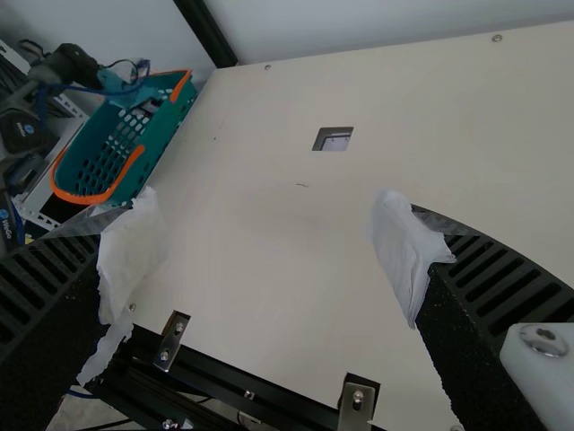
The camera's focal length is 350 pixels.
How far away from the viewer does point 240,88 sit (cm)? 77.3 cm.
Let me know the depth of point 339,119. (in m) 0.603 m or so.
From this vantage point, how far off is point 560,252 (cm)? 37.2 cm, roughly.
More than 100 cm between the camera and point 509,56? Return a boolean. False
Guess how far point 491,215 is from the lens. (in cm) The camera is 42.0 cm from point 491,215.
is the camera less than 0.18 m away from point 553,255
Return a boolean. False
